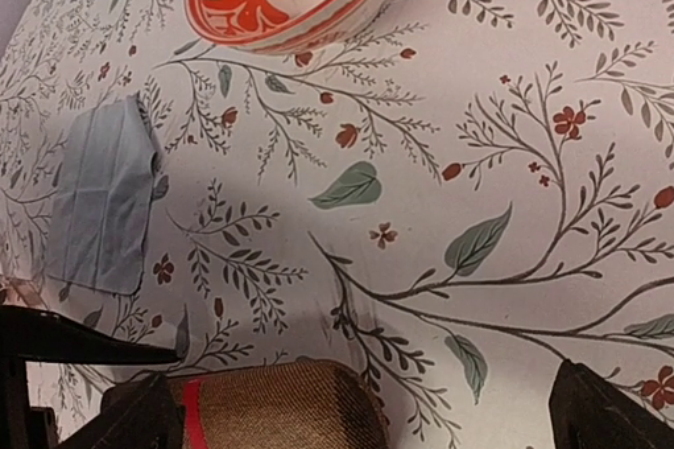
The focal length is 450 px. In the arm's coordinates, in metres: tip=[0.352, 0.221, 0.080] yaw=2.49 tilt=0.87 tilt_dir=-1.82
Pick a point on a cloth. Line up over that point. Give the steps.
Cloth: pixel (102, 200)
Spot straight below the gripper: (448, 368)
Error right in the image ~ -0.230 m
Error up in the image ~ 0.095 m
Image right, in the arm's axes = (cos(yaw), sin(yaw)) = (cos(2.49), sin(2.49)) = (-0.795, 0.606)
Image up, in the arm's axes = (-sin(yaw), cos(yaw)) = (-0.606, -0.795)
Move = error right * image right + error up * image up = -0.230 * (-0.795, 0.606) + 0.095 * (-0.606, -0.795) = (0.125, -0.215) m
New position = tip + move = (0.352, 0.221) + (0.125, -0.215) = (0.477, 0.006) m
Length of the move = sqrt(0.125**2 + (-0.215)**2) = 0.249 m
Lined up already (within 0.02 m)? 0.249 >= 0.02, so no
